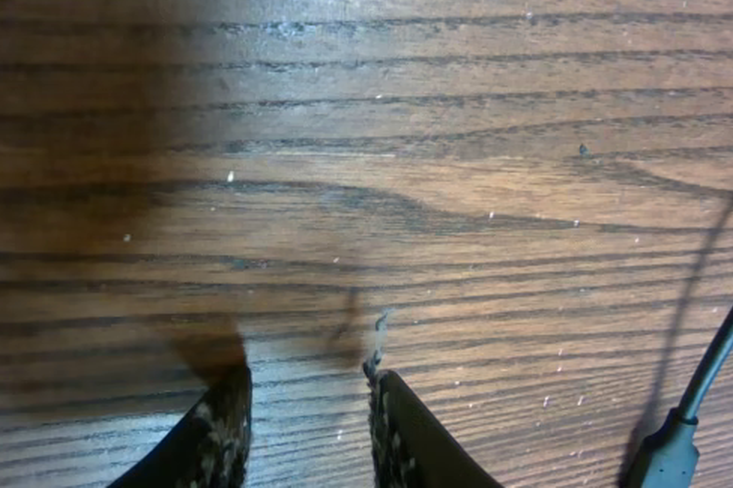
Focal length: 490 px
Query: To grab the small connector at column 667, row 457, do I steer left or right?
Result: Right.
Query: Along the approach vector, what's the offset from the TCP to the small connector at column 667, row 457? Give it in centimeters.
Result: Around 2.9 centimeters.
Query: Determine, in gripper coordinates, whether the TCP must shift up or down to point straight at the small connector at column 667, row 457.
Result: Down.
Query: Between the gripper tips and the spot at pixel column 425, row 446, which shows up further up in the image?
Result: The gripper tips.
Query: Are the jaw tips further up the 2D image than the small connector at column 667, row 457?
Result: Yes.
